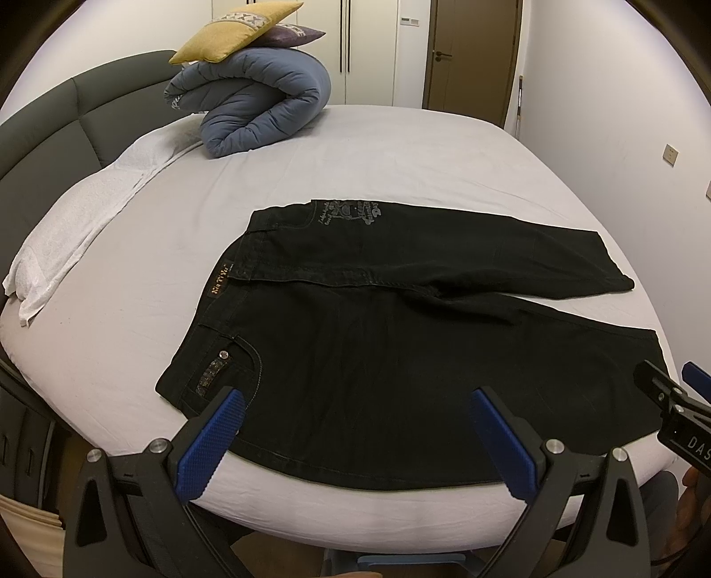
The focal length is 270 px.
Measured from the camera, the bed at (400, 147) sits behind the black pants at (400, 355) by 41 centimetres.
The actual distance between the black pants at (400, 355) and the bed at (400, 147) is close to 66 centimetres.
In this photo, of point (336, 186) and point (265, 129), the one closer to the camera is point (336, 186).
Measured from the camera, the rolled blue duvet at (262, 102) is 68 centimetres away.
